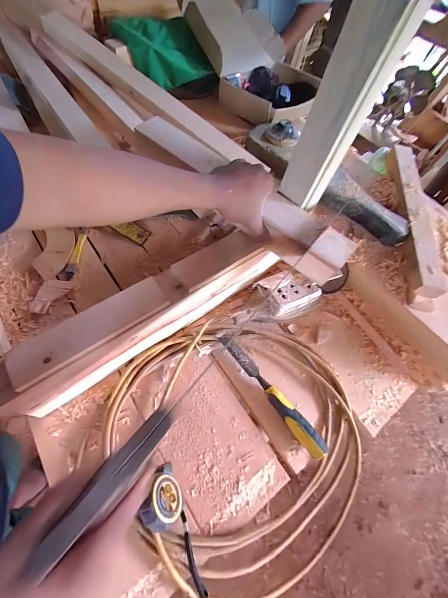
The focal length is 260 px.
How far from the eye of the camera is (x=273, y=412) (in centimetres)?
49.1

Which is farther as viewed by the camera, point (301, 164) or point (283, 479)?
point (283, 479)

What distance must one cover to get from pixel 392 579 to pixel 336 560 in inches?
8.04

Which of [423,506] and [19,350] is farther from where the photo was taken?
[423,506]

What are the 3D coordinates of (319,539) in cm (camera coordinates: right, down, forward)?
(35.4, 91.1, 112.6)

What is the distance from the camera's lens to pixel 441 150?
75.00 inches

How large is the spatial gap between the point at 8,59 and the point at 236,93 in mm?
735

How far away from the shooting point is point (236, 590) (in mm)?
1018

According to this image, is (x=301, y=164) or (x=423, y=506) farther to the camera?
(x=423, y=506)

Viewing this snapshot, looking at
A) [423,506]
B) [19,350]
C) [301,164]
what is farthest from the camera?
[423,506]

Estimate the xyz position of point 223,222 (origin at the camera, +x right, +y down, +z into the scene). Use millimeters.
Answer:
(-5, -155, 515)

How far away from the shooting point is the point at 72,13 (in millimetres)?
618

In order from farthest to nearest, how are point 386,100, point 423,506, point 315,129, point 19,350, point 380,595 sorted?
point 386,100
point 423,506
point 380,595
point 315,129
point 19,350

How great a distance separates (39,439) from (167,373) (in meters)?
0.219

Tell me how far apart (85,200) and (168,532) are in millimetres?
450

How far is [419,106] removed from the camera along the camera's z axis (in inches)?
76.32

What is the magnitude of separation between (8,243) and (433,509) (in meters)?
1.784

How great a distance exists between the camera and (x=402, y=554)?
3.809 feet

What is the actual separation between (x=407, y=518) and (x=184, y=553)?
49.97 inches

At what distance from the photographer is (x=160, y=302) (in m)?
0.397

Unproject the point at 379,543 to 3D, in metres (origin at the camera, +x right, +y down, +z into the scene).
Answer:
(0.587, 0.932, 1.157)

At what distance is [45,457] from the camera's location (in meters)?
0.399

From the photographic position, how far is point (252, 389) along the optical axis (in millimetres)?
502
